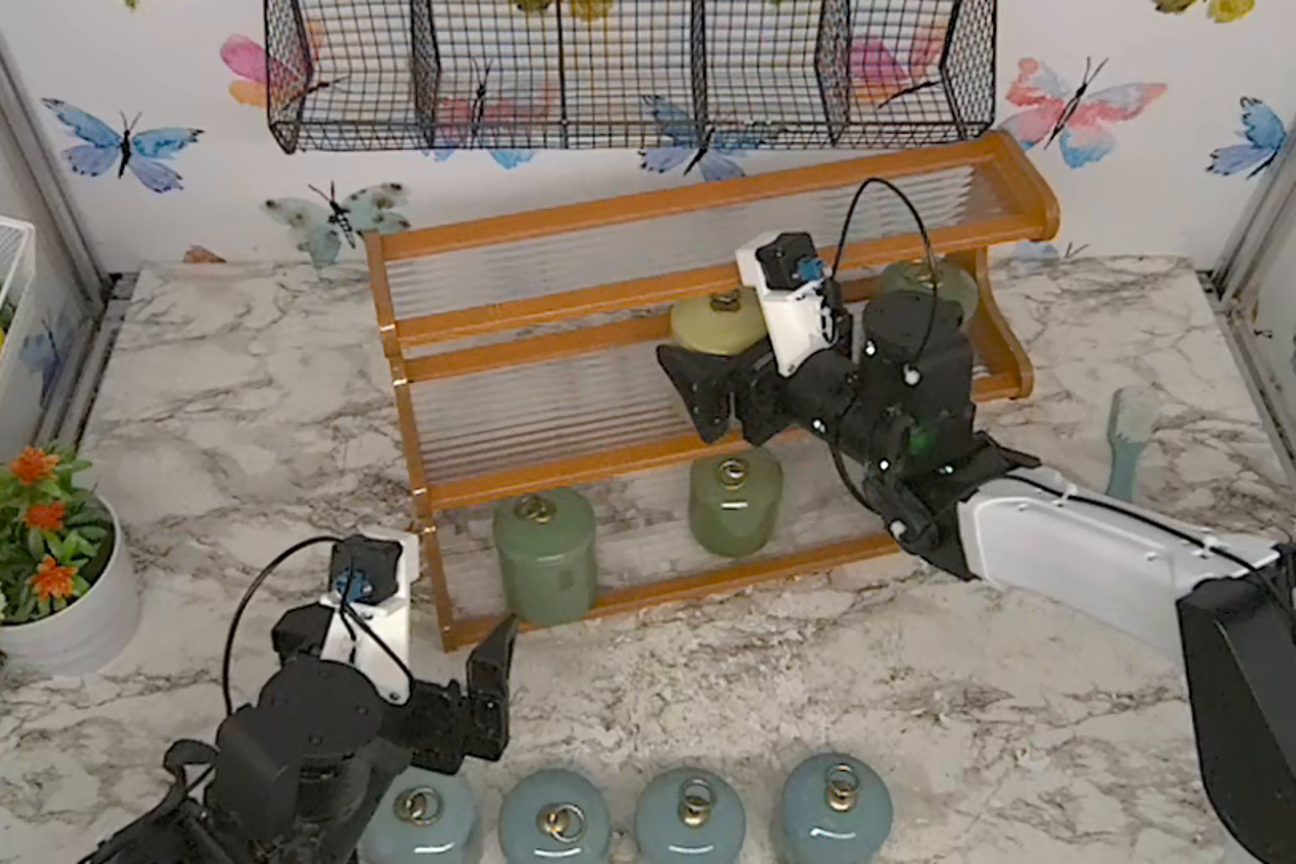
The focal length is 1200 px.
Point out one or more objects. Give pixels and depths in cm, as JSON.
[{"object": "green canister", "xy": [545, 534], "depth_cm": 92.3}, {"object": "small green canister", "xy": [734, 518], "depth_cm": 97.8}, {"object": "potted orange flower plant", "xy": [40, 571], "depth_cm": 86.7}]
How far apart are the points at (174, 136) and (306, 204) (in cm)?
13.8
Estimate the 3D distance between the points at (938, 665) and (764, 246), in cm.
39.7
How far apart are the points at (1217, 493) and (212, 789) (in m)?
0.894
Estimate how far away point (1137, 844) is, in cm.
87.8
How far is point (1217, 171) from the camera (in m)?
1.173
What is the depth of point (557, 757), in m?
0.920
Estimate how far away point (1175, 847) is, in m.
0.878
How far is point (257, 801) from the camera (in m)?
0.532
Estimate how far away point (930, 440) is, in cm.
73.9
